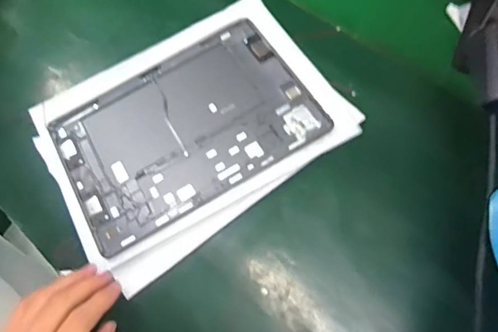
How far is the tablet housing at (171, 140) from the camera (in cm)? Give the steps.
Opposite edges: (76, 193), (292, 71)
True size ≈ 25.8 cm
Apparent size = √((292 - 76)² + (193 - 71)²) = 248 px
Focal length ≈ 430 px
Distance = focal length × true size / apparent size = 430 × 25.8 / 248 = 44.7 cm
